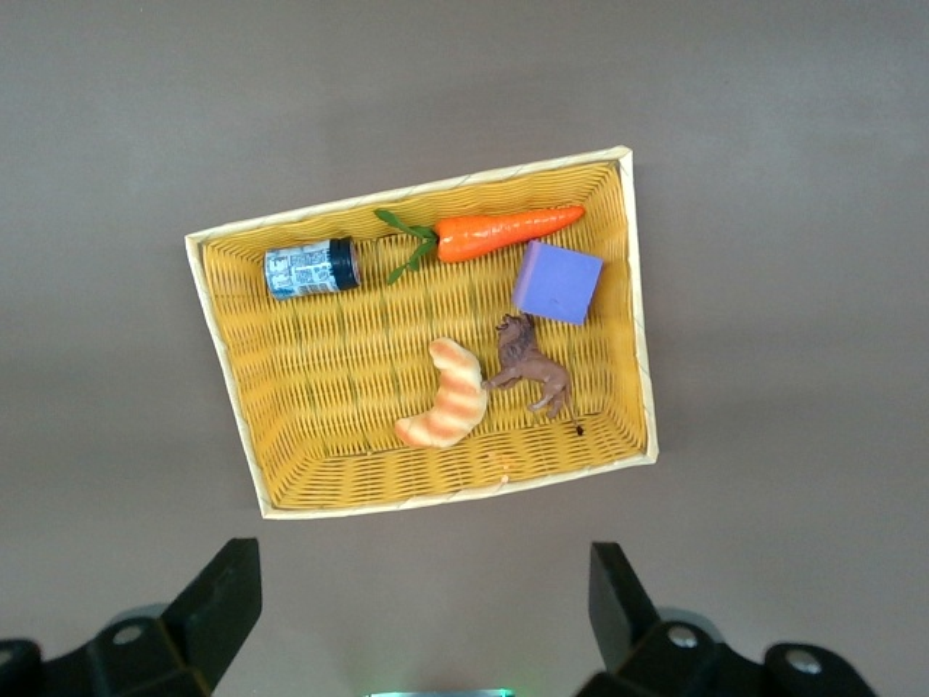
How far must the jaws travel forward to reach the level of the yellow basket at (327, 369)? 41.1 cm
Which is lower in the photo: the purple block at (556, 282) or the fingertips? The fingertips
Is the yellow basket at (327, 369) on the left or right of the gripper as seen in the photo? Left
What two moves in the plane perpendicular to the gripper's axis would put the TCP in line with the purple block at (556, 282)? 9.2 cm right / 8.1 cm up
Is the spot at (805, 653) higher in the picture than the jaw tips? Nope
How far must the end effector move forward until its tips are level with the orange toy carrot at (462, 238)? 36.2 cm
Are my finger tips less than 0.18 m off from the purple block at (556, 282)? Nope
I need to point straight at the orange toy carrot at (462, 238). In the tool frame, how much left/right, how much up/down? 0.9 cm right / 12.0 cm up
